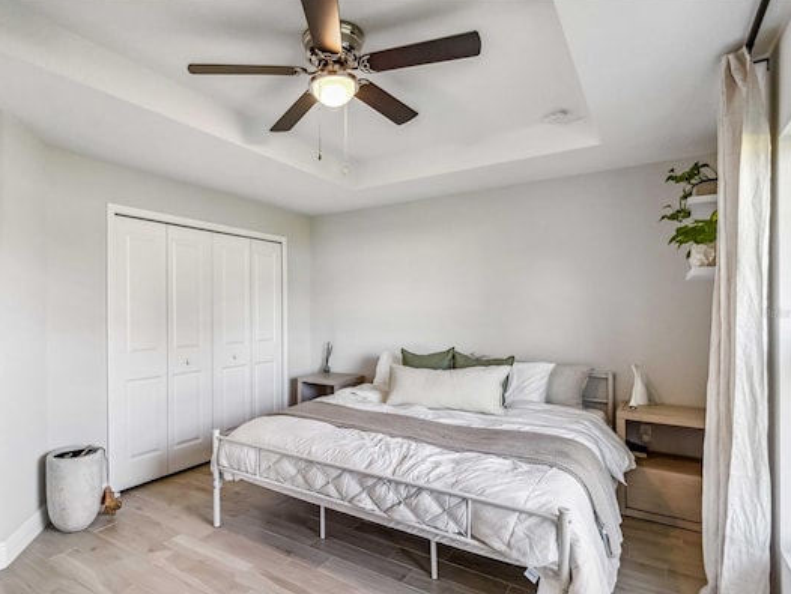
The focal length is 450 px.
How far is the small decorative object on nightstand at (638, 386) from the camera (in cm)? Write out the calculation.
Endpoints: (637, 365), (635, 408)
True size ~ 29.6 cm
Apparent size = sqrt((637 - 635)**2 + (408 - 365)**2) = 43 px
Distance = focal length * true size / apparent size = 450 * 29.6 / 43 = 309.8 cm
